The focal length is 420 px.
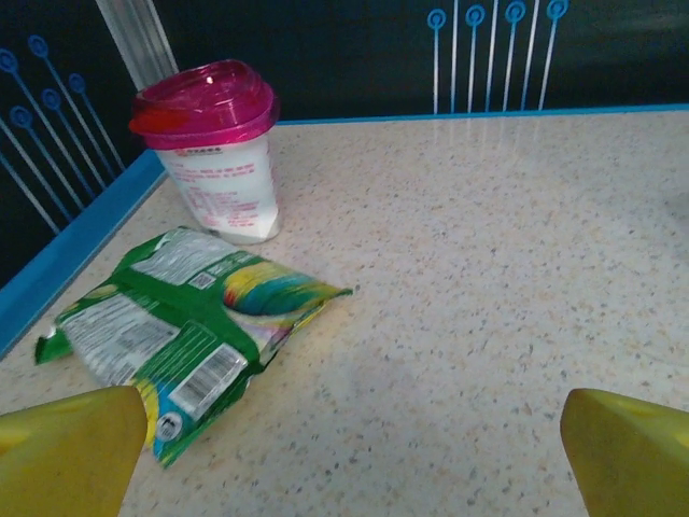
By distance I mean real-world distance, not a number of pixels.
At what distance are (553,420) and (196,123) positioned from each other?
248mm

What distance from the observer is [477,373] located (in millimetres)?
217

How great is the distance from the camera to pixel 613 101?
43.5 cm

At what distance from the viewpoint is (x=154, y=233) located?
351 millimetres

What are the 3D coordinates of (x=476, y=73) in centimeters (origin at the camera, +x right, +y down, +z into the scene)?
(13.9, -19.4, 43.9)

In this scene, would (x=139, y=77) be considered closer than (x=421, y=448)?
No

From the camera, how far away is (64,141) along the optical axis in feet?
1.277

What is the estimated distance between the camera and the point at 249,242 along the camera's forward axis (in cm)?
31.6

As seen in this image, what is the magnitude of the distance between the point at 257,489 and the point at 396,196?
235mm

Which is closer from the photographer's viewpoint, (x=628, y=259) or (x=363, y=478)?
(x=363, y=478)

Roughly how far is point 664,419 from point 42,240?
44.6cm

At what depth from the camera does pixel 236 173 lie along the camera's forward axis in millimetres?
272

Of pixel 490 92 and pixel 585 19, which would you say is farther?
pixel 490 92

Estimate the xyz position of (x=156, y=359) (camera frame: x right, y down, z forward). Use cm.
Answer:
(-9.3, 5.0, 20.7)

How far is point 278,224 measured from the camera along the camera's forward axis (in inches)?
12.61

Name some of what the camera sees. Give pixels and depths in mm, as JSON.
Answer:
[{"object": "pink lid", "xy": [212, 108], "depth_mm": 247}, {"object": "green snack bag", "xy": [172, 323], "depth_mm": 225}]

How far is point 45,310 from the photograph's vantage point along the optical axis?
300mm

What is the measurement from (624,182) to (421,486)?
27.6 centimetres
